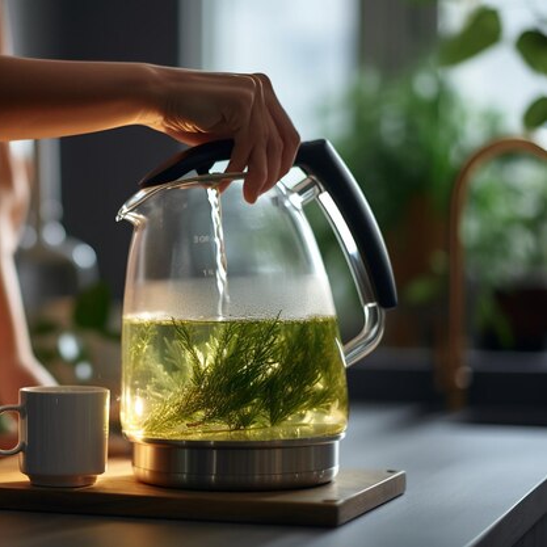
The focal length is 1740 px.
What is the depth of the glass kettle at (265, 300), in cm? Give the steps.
Endpoints: (230, 139), (230, 490)
Physical size ≈ 26.3 cm
Size in pixels = 490 − 139 = 351 px
Distance from the camera = focal length × physical size ÷ size in pixels = 1740 × 26.3 ÷ 351 = 130.4 cm
